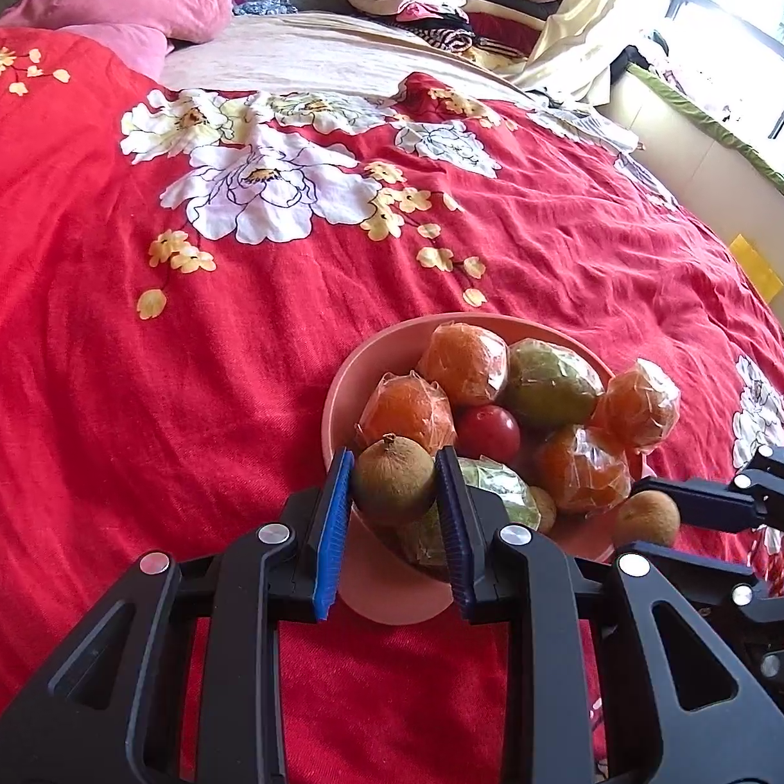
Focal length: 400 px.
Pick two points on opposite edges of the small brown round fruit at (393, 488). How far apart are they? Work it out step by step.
Real size ≈ 2.7 cm
Edge pixels: (393, 435), (393, 526)
Apparent size = 526 - 435 = 91 px
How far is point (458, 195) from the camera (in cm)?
27.5
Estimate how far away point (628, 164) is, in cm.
46.1
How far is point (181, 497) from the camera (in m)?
0.127
